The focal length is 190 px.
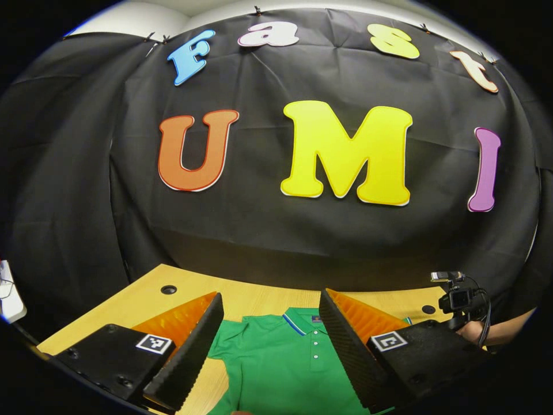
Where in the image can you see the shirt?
(280, 363)

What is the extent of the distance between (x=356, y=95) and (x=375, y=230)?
1.299 ft

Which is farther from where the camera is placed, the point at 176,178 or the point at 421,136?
the point at 176,178

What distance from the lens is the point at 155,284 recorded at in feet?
1.42

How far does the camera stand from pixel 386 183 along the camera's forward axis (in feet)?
1.29

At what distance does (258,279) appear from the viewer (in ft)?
1.68

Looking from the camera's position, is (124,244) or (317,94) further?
(124,244)

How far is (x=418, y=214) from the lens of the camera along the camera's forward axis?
39.5cm

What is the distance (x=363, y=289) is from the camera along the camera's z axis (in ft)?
1.52

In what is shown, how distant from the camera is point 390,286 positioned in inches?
17.72

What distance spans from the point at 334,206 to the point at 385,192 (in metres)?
0.14

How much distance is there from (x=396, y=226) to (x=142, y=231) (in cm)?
82.9

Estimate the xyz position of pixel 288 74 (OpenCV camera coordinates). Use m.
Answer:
(0.034, -0.400, 0.369)

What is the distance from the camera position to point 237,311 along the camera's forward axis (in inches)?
15.38

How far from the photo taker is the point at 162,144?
468mm

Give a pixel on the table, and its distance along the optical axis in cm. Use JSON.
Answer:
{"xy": [252, 297], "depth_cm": 45.9}

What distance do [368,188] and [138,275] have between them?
94.5cm

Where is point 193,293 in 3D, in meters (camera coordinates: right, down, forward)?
(-0.237, 0.279, 0.439)
